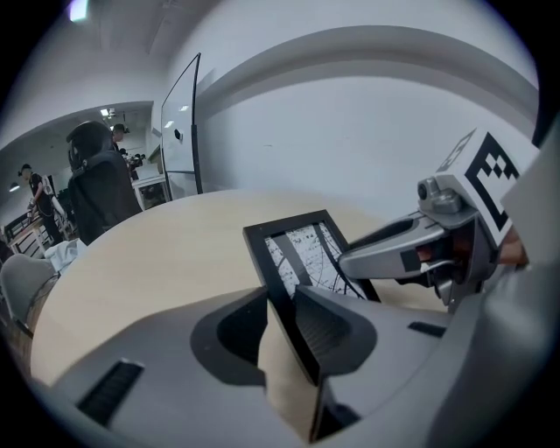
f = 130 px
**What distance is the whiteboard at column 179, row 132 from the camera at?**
Somewhere near 0.813 m.

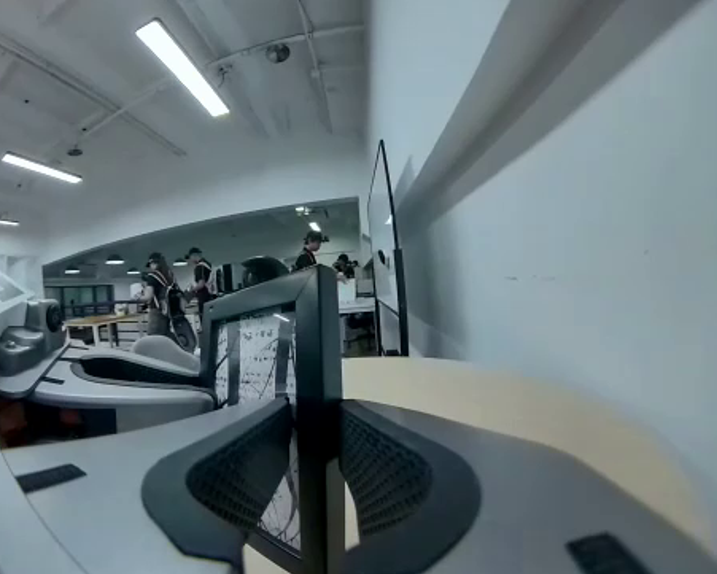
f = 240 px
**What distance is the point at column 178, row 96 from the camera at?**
Somewhere near 1.796 m.

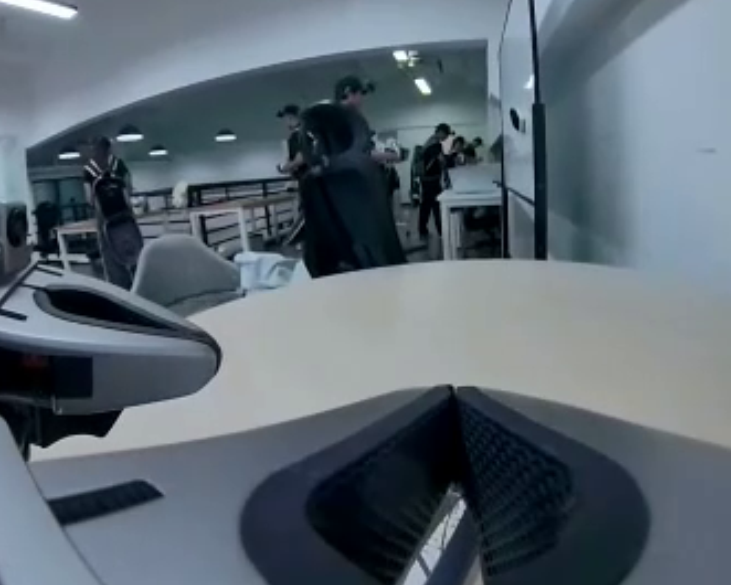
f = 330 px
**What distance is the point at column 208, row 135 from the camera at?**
Somewhere near 4.549 m.

